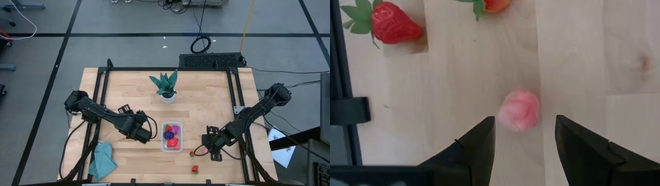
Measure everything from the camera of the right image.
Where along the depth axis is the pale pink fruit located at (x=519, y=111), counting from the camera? 13.8 centimeters.
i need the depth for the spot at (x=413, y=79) 18.6 centimeters.
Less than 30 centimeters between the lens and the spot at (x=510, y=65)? Yes.
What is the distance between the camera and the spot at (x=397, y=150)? 20.2 centimeters.
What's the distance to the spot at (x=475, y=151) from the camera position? 6.7 centimeters.
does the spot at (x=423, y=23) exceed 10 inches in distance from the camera No.
